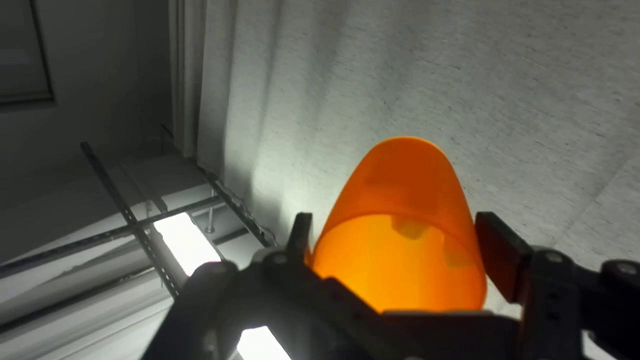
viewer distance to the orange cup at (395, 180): 0.16 m
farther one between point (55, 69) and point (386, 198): point (55, 69)
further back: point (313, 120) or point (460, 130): point (313, 120)
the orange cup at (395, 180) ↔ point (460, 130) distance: 0.97 m
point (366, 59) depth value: 1.26 m
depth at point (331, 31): 1.33 m
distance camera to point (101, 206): 2.73 m
